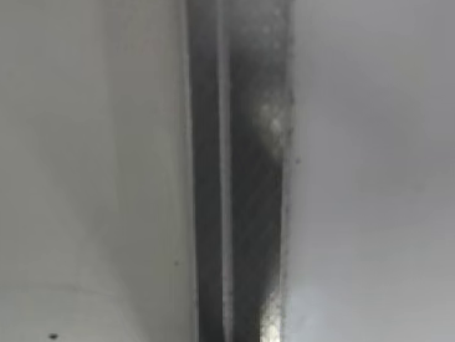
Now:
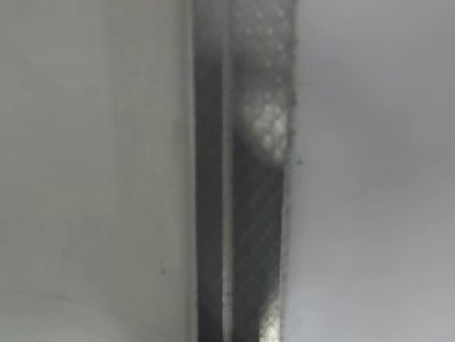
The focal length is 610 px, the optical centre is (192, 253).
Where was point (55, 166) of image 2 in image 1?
[67, 159]
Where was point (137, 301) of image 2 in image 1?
[149, 294]
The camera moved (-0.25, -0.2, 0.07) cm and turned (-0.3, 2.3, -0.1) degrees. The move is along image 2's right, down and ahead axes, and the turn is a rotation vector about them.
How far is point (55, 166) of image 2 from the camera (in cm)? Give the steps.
In image 1: (67, 159)
Lens distortion: small
Without the rotation = (67, 159) rotated by (0.3, -2.3, 0.1) degrees = (41, 155)
Parallax in x = 41 - 55 = -14 px
Pixels from centre = 41 - 192 = -151 px
Depth = (focal length × move right - pixels from centre × move ahead) / parallax = (610 × (-0.25) - (-151) × 0.07) / (-14) = (-152.5 - (-10.57)) / (-14) = -141.93 / (-14) = 10.1 cm
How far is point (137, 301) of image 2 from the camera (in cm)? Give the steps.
In image 1: (149, 294)
Lens distortion: small
Without the rotation = (149, 294) rotated by (0.3, -2.3, 0.1) degrees = (124, 291)
Parallax in x = 124 - 137 = -13 px
Pixels from centre = 124 - 192 = -68 px
Depth = (focal length × move right - pixels from centre × move ahead) / parallax = (610 × (-0.25) - (-68) × 0.07) / (-13) = (-152.5 - (-4.76)) / (-13) = -147.74 / (-13) = 11.4 cm
